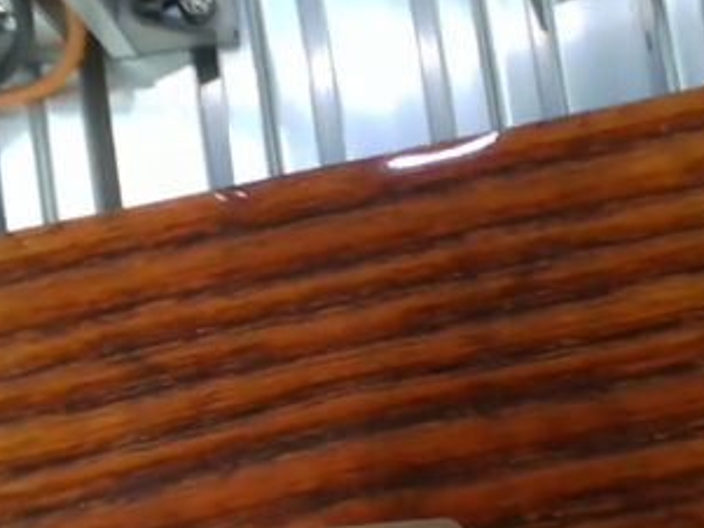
Input: Camera distance of the spot at pixel (583,92)?
Output: 37.5 centimeters from the camera.
Input: Measure the straight-line distance from the spot at pixel (230,22) to the spot at pixel (511,276).
Output: Estimated: 13.3 centimeters.
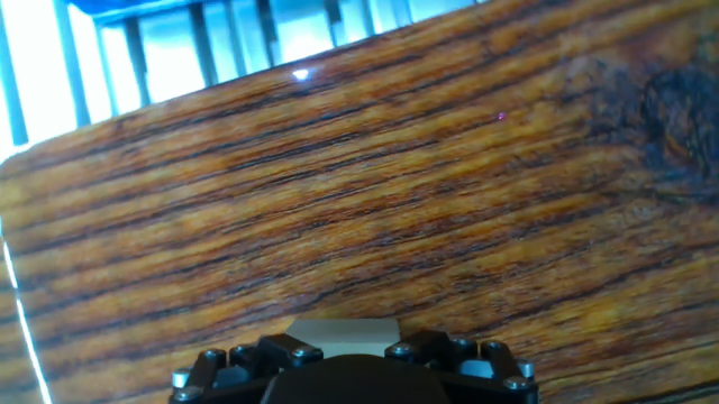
Input: Camera distance of the spot at pixel (244,186)?
Output: 29.9 centimeters from the camera.
Input: Measure the straight-line distance from the spot at pixel (120,168) to the spot at pixel (572,246).
Output: Estimated: 26.7 centimeters.
